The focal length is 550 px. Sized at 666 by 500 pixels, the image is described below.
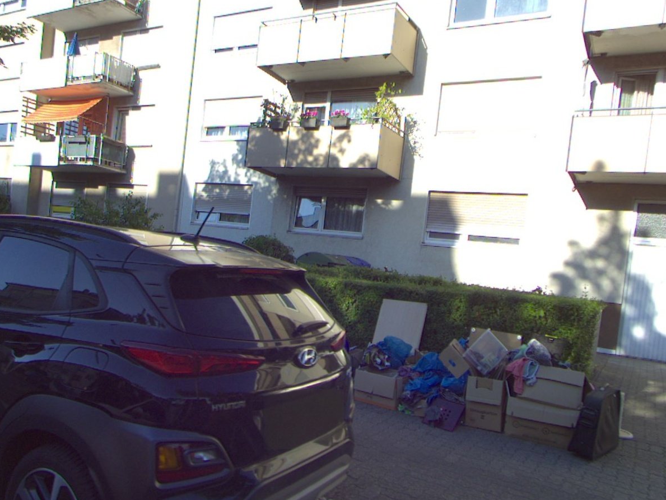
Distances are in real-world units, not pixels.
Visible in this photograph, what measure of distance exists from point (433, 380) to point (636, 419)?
102 inches

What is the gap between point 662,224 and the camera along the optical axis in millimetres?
12073

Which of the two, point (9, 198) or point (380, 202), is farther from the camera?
point (9, 198)

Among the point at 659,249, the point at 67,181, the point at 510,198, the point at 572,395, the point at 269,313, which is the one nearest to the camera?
the point at 269,313

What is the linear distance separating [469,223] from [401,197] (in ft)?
6.36

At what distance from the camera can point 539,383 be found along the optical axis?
5.27 meters

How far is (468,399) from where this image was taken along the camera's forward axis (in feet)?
18.8

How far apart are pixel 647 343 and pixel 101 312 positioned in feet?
41.1

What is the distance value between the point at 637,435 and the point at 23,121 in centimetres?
2459

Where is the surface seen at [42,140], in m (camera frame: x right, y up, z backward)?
(-10.67, 3.86, -20.12)

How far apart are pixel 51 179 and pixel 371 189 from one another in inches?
575

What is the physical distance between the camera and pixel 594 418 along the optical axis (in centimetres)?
478

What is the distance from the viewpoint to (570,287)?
12752 millimetres

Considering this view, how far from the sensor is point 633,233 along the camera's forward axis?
40.2 feet

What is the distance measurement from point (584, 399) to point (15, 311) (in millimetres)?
4768

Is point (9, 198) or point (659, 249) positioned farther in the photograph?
point (9, 198)

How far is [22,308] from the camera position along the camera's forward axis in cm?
256

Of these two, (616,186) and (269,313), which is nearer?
(269,313)

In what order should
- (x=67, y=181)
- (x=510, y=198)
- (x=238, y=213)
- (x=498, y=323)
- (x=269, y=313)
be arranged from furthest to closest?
1. (x=67, y=181)
2. (x=238, y=213)
3. (x=510, y=198)
4. (x=498, y=323)
5. (x=269, y=313)

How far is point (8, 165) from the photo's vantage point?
2321 cm

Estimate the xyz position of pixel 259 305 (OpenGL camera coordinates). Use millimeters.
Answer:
(-339, -242, -2495)

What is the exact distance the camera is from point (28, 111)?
22.8m

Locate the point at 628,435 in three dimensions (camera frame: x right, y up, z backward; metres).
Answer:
(3.01, -1.83, -5.68)
